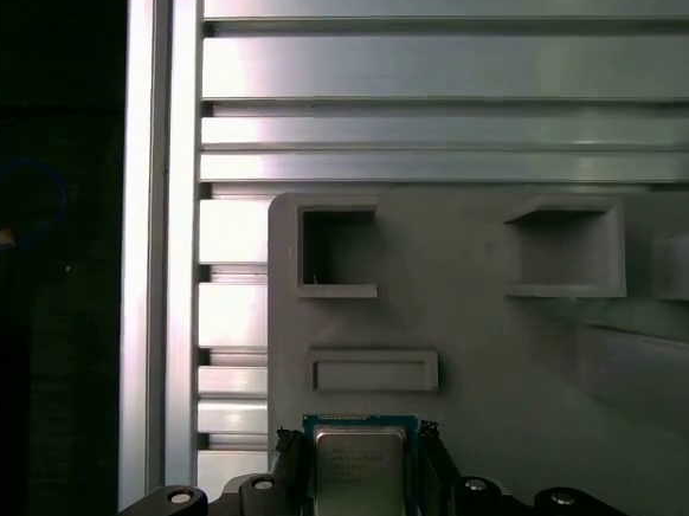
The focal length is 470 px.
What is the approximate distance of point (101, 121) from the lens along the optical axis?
1103 mm

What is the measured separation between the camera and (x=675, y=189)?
0.227 meters

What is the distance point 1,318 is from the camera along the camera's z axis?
1068 mm

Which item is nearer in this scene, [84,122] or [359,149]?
[359,149]

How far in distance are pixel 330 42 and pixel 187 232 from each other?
11.6 centimetres

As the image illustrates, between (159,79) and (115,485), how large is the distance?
1113mm

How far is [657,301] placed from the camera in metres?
0.216

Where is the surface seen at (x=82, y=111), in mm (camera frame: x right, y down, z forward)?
(-625, -349, 1096)

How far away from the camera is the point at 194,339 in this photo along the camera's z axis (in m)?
0.222

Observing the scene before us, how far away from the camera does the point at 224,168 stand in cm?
22.6

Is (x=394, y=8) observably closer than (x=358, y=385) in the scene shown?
No

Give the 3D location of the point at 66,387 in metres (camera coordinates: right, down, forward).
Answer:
(-0.646, 0.301, 1.060)

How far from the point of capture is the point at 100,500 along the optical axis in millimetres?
1045

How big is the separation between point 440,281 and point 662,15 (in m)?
0.168

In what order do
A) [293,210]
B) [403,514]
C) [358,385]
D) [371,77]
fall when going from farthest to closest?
[371,77] > [358,385] > [293,210] > [403,514]

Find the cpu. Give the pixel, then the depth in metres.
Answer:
(360,478), 0.141 metres

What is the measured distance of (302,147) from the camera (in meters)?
0.227

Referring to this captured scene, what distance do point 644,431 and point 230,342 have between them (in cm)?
19.5
